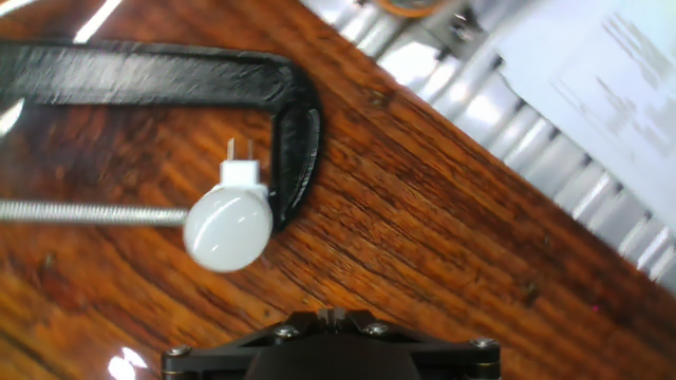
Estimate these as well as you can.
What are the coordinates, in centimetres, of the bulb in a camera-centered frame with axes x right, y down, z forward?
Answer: (-6.7, 2.1, 28.3)
